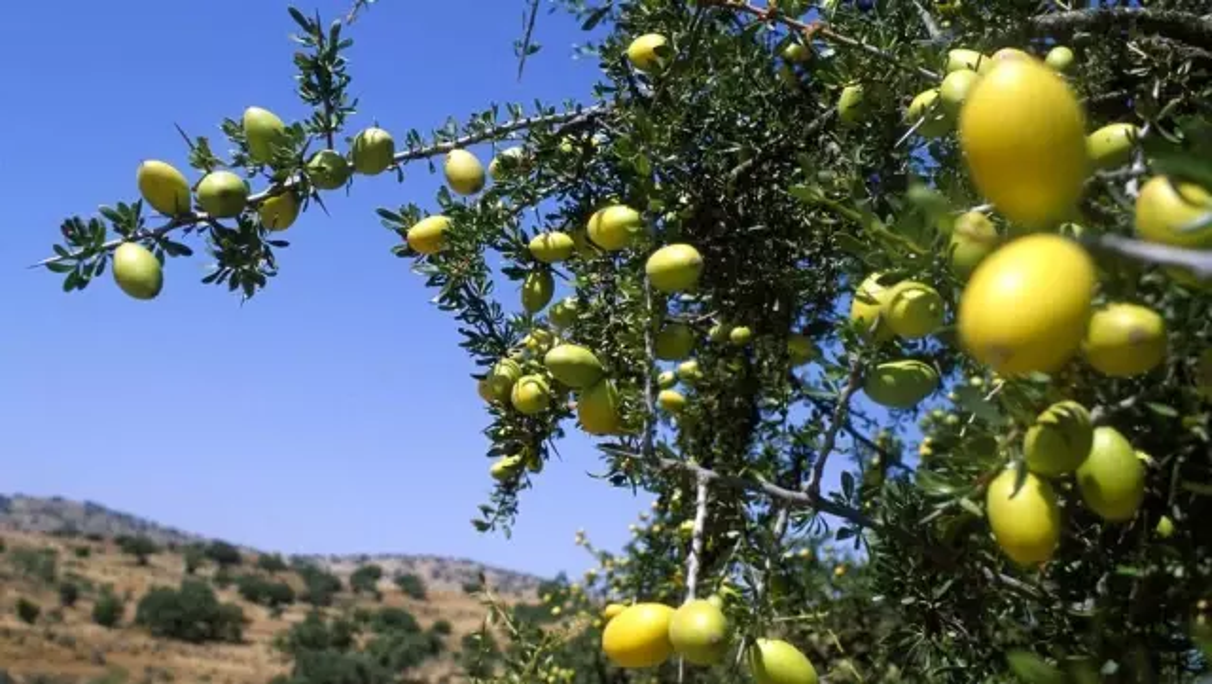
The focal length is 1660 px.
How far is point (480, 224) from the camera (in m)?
0.81
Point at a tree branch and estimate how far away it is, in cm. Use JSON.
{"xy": [400, 162], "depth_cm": 82.2}
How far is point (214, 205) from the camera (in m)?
0.75
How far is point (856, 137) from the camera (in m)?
0.77
